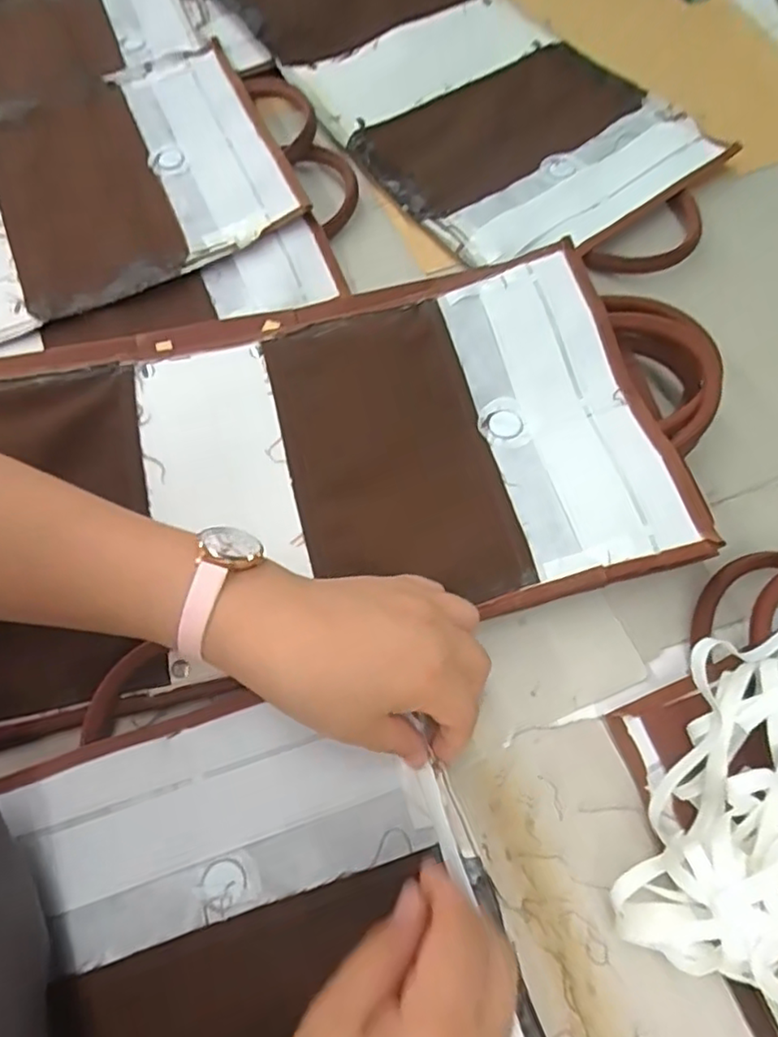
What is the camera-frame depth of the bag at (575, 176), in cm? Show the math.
Opposite edges: (348, 146), (734, 151)
True size across the view ≈ 31.6 cm
Size in the image = √((734 - 348)² + (151 - 146)²) = 386 px
Focal length ≈ 640 px
Depth = focal length · true size / size in the image = 640 · 31.6 / 386 = 52.4 cm
